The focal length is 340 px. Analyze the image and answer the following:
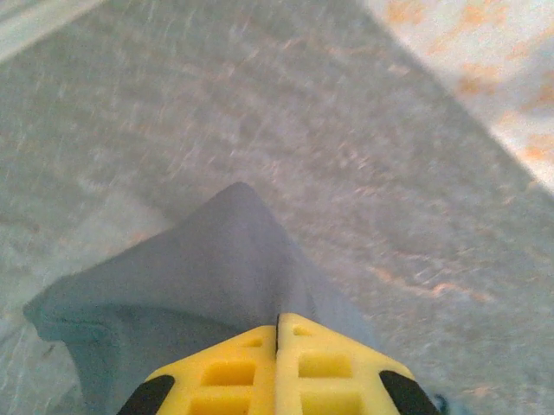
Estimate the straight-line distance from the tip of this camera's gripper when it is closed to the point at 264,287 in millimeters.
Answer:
193

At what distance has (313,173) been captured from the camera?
13.88 inches

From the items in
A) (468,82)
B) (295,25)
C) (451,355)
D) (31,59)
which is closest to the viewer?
(31,59)

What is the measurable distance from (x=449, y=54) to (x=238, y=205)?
370mm

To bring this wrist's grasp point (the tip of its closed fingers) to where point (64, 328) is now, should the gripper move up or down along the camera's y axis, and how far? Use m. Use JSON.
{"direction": "down", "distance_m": 0.048}

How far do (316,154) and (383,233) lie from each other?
11.3 cm

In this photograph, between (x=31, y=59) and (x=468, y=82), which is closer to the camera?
(x=31, y=59)

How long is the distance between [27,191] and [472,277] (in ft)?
1.495

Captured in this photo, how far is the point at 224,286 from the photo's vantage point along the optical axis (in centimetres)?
26.9

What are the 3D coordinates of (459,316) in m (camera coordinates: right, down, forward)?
(0.208, 0.121, 0.377)

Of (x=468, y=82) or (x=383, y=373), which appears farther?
(x=468, y=82)

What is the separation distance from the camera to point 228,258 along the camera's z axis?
27.9 centimetres

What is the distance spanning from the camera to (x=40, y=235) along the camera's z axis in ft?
0.795

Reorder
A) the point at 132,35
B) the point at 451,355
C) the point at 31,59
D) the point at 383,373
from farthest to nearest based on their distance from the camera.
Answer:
1. the point at 451,355
2. the point at 132,35
3. the point at 31,59
4. the point at 383,373

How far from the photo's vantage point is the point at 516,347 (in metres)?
0.399

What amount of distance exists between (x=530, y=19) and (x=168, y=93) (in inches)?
16.21

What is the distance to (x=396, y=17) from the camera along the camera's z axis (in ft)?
1.497

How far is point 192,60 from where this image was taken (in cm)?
33.3

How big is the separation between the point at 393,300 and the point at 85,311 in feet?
0.915

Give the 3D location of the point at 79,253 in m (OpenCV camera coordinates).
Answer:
(-0.143, 0.033, 0.249)

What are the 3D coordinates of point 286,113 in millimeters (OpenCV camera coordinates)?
(14, -100, 360)

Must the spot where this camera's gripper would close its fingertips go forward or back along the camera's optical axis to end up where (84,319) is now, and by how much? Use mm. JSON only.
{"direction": "forward", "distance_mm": 141}

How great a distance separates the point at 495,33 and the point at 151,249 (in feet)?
1.524

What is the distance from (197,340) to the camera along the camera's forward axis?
0.838 ft

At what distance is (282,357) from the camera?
0.228 ft

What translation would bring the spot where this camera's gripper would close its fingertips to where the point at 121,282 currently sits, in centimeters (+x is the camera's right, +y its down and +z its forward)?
(-11.2, 1.9, 15.4)

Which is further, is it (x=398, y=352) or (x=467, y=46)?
(x=467, y=46)
